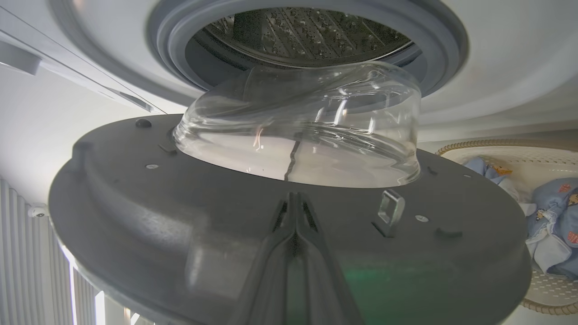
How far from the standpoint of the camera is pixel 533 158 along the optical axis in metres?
0.31

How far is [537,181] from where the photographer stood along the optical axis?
0.36m

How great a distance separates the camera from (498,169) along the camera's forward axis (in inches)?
15.02

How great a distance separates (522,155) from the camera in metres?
0.31
